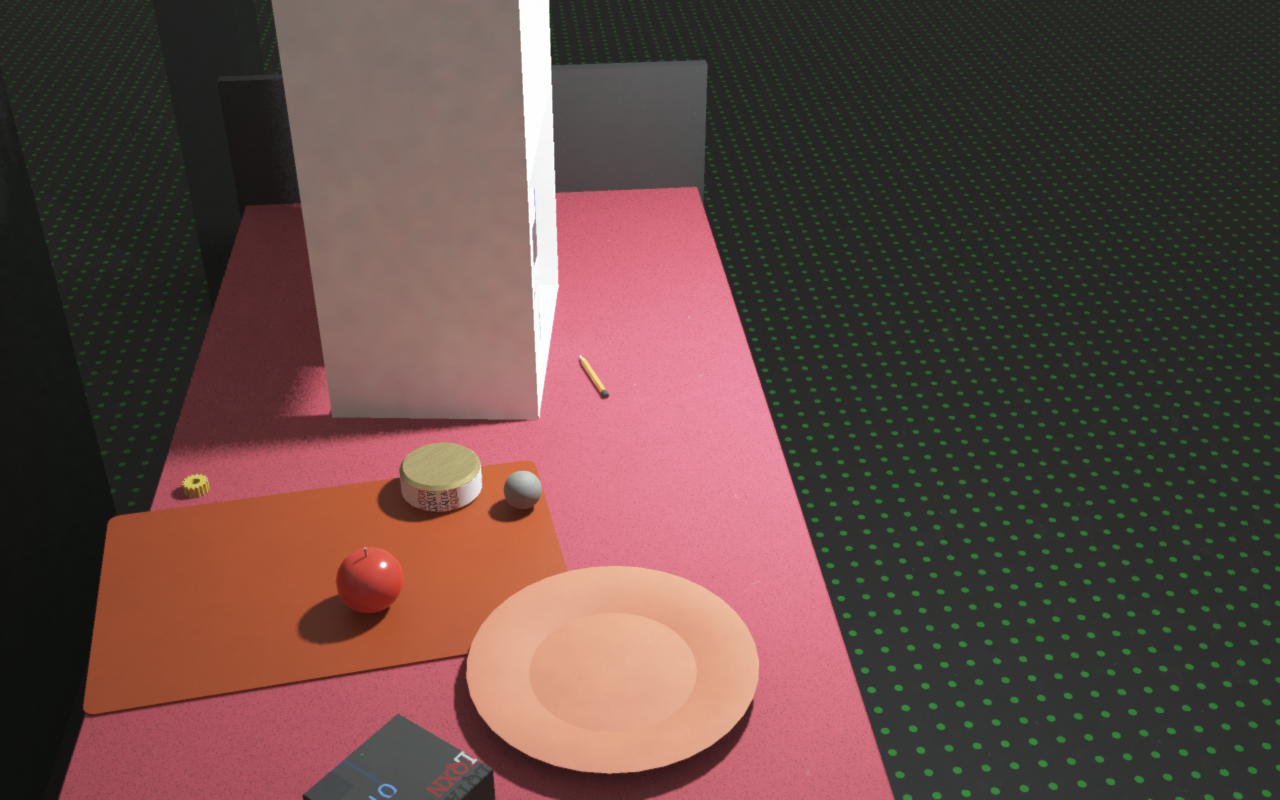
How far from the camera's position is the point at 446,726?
119.6cm

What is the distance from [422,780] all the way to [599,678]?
8.41 inches

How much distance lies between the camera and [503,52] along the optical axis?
135.4 cm

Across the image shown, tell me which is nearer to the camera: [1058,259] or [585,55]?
[1058,259]

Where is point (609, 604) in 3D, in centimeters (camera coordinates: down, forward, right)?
(19.4, 131.3, -2.9)

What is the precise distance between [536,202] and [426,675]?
0.74 m

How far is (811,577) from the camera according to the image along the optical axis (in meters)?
1.36

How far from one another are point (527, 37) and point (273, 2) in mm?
401

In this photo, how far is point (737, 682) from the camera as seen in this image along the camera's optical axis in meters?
1.22

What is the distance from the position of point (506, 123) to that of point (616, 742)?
622mm

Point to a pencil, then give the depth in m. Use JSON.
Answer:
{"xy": [594, 378], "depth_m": 1.652}

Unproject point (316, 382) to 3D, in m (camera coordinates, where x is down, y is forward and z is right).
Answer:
(-0.021, 1.658, -0.387)

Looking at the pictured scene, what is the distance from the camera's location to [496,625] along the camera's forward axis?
4.194 feet

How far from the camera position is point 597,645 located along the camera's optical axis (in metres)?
1.27

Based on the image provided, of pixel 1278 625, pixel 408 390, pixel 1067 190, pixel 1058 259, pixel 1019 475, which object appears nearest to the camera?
pixel 408 390

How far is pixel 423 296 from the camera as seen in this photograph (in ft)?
4.94

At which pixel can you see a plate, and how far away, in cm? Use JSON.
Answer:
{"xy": [612, 669], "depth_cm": 124.5}

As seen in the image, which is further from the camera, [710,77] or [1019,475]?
[710,77]

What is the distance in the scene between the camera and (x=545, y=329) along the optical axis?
1.75 meters
